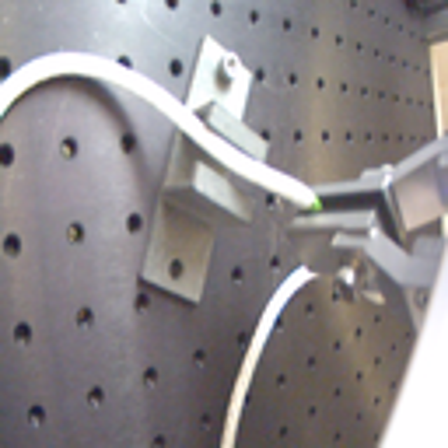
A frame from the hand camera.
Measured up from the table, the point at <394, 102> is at 0.0 cm.
